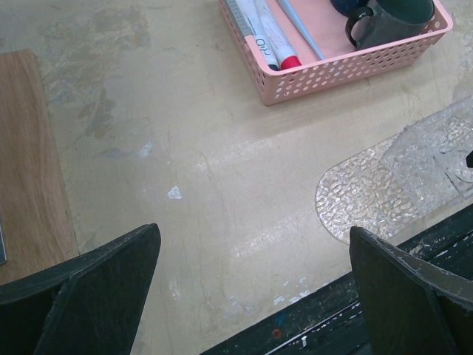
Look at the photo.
the wooden board at (3,138) L/R	Left.
axial distance tip to the pink basket at (349,66)	32.2 centimetres.
lateral correction for the pink basket at (349,66)	Right.
